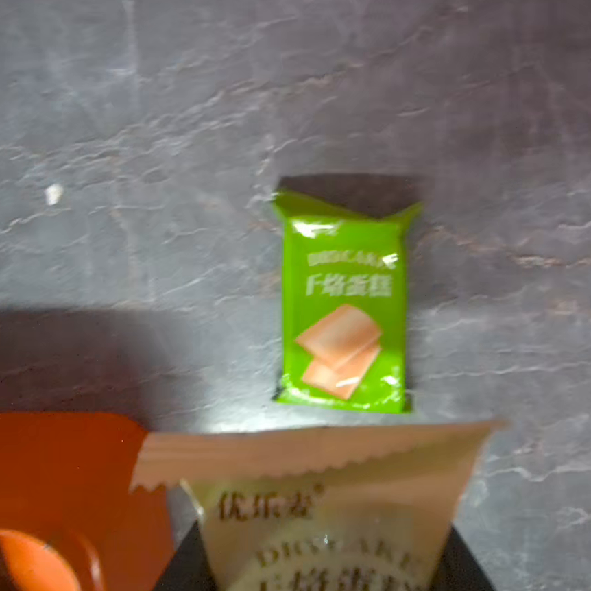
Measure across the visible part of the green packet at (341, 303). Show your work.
Real size ≈ 6.7 cm
Edges: (336, 408), (346, 210)
Size in the image = √((346 − 336)² + (408 − 210)²) = 198 px
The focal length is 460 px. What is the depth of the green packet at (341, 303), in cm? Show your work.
Distance from the camera = focal length × real size ÷ size in the image = 460 × 6.7 ÷ 198 = 15.6 cm
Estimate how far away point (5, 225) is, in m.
0.18
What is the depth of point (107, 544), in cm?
15.4
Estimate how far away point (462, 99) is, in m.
0.16
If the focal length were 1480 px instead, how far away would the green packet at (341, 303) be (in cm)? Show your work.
Distance from the camera = focal length × real size ÷ size in the image = 1480 × 6.7 ÷ 198 = 50.1 cm
